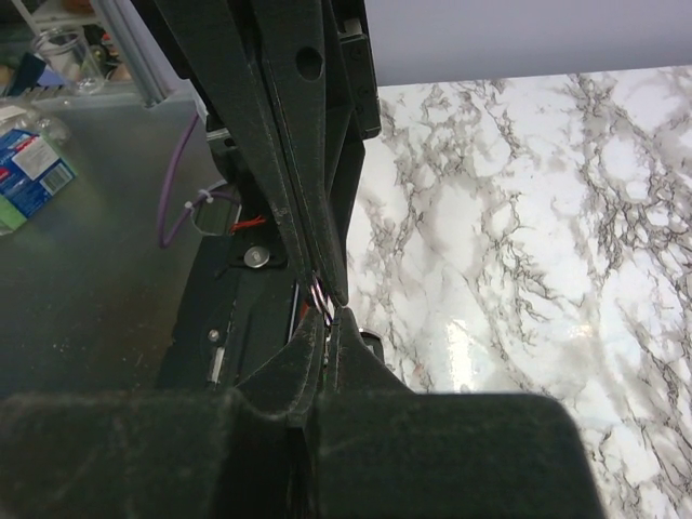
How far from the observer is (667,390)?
357 mm

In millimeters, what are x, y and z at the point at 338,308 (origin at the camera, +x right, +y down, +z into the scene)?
(-3, 16, 142)

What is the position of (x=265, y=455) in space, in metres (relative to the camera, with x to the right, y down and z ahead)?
(-0.010, 0.022, 0.049)

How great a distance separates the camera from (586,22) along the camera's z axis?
24.09 inches

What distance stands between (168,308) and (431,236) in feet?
1.00

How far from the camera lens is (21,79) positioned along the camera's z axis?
1924 mm

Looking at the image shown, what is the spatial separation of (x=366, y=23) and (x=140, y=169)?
55.5 centimetres

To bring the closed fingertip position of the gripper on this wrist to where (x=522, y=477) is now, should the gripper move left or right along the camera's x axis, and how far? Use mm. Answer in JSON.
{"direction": "right", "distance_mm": 19}

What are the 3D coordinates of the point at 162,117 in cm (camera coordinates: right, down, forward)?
(-30.5, -23.7, 69.0)

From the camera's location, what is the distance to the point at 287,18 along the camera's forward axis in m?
0.12

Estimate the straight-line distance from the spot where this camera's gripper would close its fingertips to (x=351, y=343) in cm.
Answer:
4.2

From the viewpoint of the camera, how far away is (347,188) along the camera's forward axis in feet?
0.59

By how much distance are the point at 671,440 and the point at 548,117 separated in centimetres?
42.3

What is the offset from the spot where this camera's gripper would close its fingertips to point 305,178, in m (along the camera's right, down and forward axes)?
(-0.008, -0.047, -0.010)

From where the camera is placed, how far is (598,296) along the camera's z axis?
0.42 metres

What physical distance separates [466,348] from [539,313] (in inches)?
3.23

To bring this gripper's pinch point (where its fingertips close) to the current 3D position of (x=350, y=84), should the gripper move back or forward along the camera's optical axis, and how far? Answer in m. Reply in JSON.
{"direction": "forward", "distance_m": 0.019}

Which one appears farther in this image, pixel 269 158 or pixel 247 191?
pixel 247 191

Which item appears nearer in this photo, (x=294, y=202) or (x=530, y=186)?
(x=294, y=202)

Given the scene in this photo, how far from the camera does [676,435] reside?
1.103 feet

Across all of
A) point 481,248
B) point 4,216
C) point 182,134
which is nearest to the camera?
point 481,248

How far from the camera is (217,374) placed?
1.347 feet

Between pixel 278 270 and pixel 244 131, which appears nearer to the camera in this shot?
pixel 244 131

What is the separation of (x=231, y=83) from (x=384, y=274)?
346 mm

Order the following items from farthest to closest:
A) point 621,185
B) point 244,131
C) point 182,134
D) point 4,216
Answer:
point 182,134 → point 4,216 → point 621,185 → point 244,131

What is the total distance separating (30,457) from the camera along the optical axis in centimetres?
3.1

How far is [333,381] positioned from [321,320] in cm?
4.6
